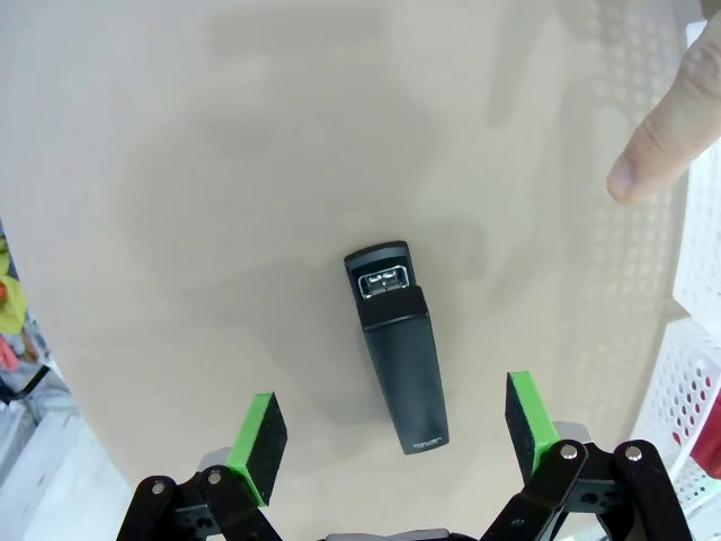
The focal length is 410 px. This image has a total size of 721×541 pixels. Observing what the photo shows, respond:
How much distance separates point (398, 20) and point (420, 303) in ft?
0.420

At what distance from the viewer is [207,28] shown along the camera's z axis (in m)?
0.154

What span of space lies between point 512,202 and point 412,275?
65 millimetres

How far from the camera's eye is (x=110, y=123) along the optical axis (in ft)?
0.542

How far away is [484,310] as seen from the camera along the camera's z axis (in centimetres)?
22.6

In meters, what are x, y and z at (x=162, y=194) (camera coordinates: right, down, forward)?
(-0.099, -0.041, 0.183)

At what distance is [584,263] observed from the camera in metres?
0.220

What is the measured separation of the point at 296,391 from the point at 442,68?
0.637 ft

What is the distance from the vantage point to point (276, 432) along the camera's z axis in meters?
0.132

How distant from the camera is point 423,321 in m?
0.157

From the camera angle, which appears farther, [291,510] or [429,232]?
[291,510]

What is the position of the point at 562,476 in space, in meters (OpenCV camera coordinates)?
(0.046, 0.046, 0.079)

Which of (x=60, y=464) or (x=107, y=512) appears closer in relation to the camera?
(x=60, y=464)

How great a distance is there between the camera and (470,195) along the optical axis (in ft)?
0.651

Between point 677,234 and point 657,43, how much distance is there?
12.8cm

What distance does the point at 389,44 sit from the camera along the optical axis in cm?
16.6

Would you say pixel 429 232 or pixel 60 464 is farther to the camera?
pixel 60 464

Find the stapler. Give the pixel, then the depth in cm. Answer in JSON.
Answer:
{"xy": [400, 344], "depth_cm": 16.0}
